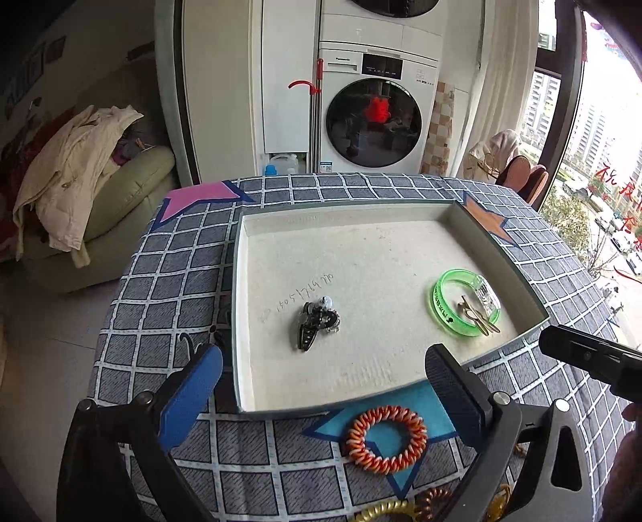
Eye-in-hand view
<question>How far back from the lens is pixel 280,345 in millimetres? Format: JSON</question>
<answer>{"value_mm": 191}</answer>
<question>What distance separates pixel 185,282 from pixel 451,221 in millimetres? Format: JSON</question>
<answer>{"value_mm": 352}</answer>
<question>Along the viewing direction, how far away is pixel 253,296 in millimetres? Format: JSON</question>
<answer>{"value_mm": 224}</answer>
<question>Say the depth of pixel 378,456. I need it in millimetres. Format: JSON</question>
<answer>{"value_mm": 134}</answer>
